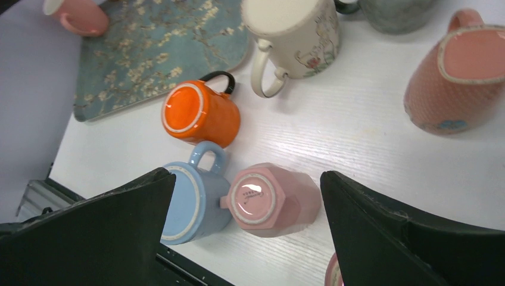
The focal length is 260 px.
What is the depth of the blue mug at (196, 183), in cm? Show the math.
Physical span: about 11.6 cm
Endpoints: (196, 145), (196, 239)
Span in the image = 239 - 145 = 94 px
Distance = focal length * physical span / span in the image = 260 * 11.6 / 94 = 32.1 cm
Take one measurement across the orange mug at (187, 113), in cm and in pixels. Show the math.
Physical span: about 11.0 cm
Endpoints: (161, 117), (236, 106)
Span in the image = sqrt((236 - 161)^2 + (117 - 106)^2) = 76 px
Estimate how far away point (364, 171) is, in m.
0.308
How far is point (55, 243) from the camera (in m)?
0.059
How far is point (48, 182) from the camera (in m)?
0.601
